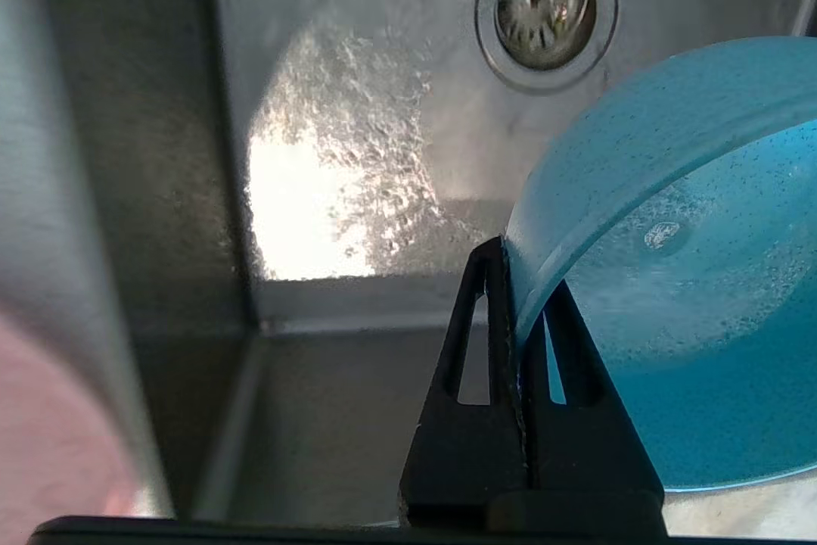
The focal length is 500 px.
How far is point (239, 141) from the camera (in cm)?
35.3
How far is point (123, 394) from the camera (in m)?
0.179
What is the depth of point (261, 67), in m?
0.340
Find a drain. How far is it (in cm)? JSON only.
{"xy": [543, 25], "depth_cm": 37.8}
